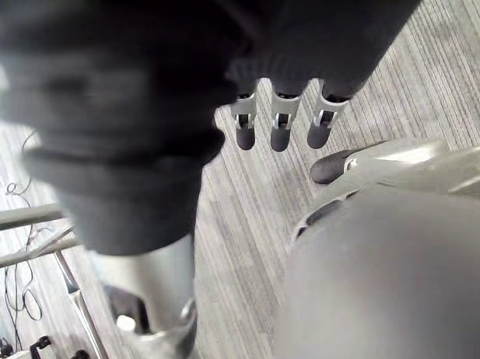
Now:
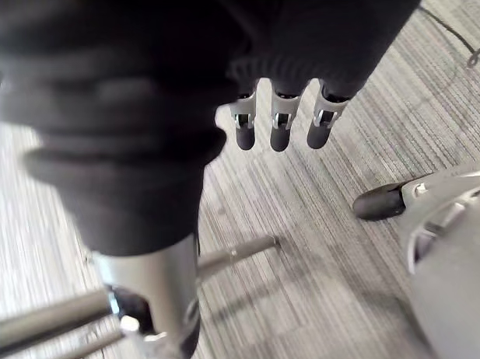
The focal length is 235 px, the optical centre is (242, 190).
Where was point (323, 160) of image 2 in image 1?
hidden
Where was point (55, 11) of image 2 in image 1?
on the gripper
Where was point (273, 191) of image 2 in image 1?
hidden
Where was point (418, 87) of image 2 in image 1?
hidden
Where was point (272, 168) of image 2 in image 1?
hidden
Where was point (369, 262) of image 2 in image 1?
[235, 217]
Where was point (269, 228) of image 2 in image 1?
hidden
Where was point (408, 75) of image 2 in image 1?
hidden
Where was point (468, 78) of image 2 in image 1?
hidden
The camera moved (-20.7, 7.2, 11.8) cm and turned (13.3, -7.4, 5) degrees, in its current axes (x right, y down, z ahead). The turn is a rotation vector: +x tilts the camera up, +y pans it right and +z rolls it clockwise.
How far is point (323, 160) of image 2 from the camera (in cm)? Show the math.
Same point in image 1: hidden, so can't triangulate
Depth by eye ≈ 59.3 cm
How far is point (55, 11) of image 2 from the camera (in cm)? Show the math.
Same point in image 1: it moves with the camera, so can't triangulate
Depth by eye ≈ 3.9 cm
